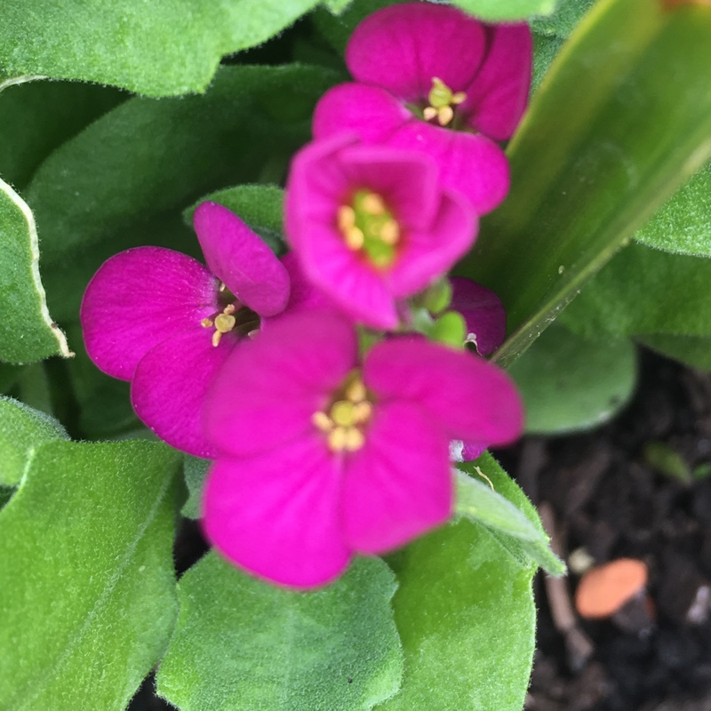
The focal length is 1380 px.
Would the magenta flower at (x=339, y=444) go between two walls 3 cm apart?
Answer:
Yes
Distance of the pollen anthers at (x=346, y=417) from the lens?
Answer:
7.8 cm
Find the depth of the magenta flower at (x=339, y=444).
Answer:
7.8 cm
